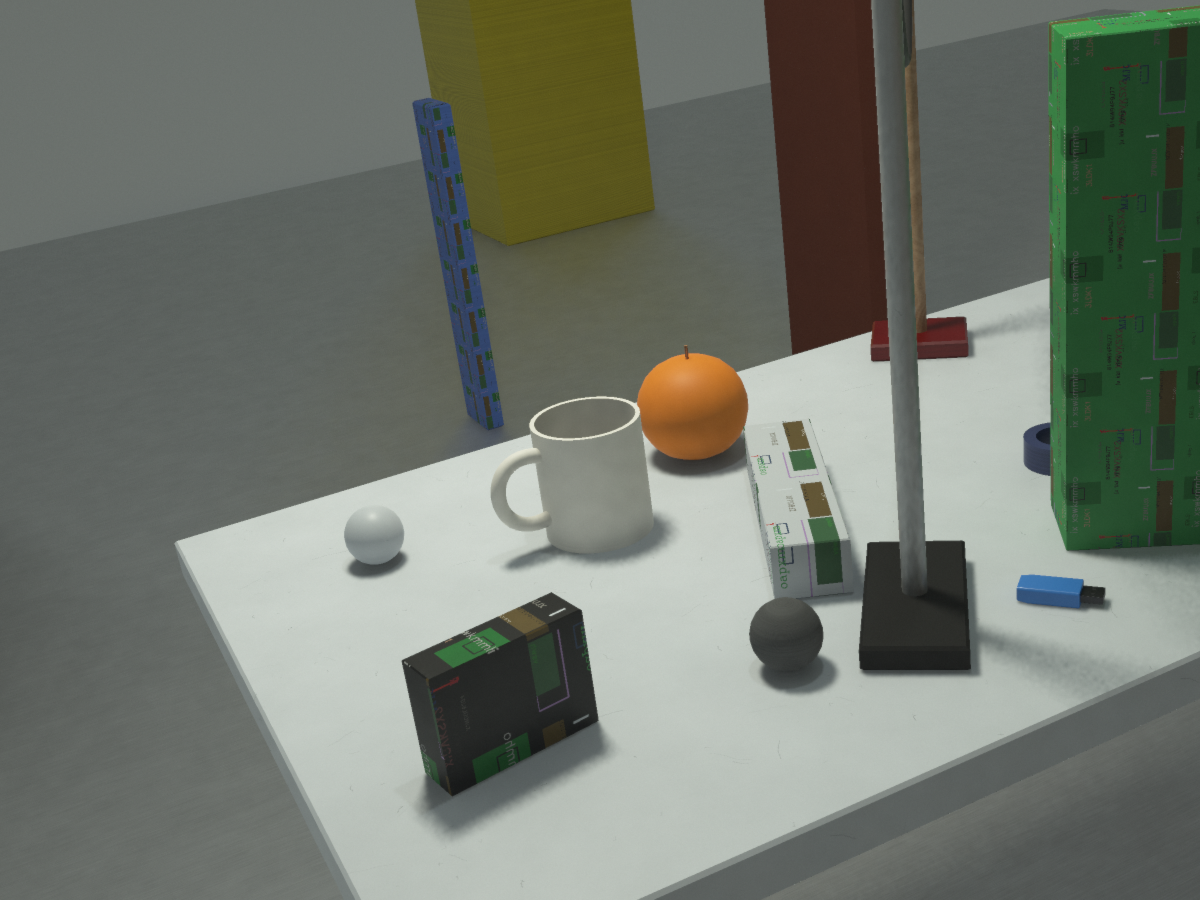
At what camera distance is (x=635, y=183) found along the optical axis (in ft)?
13.674

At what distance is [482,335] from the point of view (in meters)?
2.717

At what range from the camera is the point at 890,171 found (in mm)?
709

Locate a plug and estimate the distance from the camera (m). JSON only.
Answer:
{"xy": [1057, 591], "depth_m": 0.798}

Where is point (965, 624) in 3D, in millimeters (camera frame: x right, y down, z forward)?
(196, 94, 770)

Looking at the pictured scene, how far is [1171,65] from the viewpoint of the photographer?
73.9cm

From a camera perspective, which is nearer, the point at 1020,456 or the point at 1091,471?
the point at 1091,471

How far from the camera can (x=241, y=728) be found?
75.45 inches

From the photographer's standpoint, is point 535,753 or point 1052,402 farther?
point 1052,402

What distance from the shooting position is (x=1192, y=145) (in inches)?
29.65

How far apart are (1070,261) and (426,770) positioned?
1.447 feet

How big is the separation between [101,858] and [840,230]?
143.8cm

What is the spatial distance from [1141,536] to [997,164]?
3.568 m

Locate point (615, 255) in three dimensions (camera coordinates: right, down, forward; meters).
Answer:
(0.041, -0.519, 3.825)

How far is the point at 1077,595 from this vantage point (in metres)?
0.793

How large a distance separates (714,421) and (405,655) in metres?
0.292

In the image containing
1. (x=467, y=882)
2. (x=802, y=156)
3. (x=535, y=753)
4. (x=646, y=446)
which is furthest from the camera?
(x=802, y=156)

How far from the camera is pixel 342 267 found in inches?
160.59
